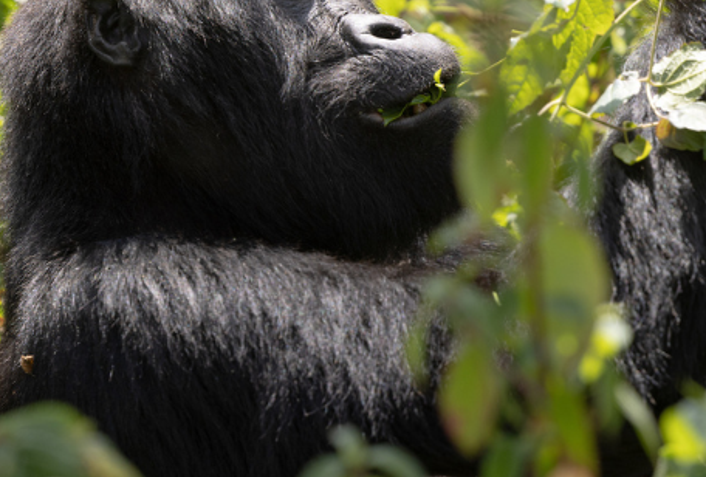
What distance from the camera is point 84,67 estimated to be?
6.82 metres

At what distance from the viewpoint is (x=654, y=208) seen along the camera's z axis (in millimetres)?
6039

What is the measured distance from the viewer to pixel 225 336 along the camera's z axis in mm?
6038

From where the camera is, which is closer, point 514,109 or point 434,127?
point 514,109

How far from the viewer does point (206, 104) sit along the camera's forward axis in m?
6.93

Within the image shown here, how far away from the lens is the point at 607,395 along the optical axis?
3.06 meters

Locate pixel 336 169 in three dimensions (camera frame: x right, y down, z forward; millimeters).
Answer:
(-40, -168, 6908)

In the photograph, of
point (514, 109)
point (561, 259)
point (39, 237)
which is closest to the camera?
point (561, 259)

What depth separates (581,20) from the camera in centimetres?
574

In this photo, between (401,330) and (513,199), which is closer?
(401,330)

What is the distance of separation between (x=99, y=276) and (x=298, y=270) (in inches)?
17.5

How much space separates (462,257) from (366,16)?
76 centimetres

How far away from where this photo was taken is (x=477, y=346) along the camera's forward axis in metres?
2.95

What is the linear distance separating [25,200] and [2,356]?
15.0 inches

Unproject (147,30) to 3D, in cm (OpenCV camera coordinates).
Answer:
(-50, -51, 695)

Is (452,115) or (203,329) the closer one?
(203,329)

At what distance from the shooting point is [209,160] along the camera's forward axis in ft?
22.4

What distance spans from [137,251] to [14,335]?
38 centimetres

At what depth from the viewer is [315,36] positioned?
23.8 ft

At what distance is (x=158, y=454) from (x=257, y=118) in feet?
4.02

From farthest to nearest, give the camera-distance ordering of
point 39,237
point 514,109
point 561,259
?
point 39,237 → point 514,109 → point 561,259

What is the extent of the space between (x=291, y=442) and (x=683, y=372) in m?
0.84

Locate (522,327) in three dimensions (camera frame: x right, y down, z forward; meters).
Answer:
(0.34, 0.18, 5.63)
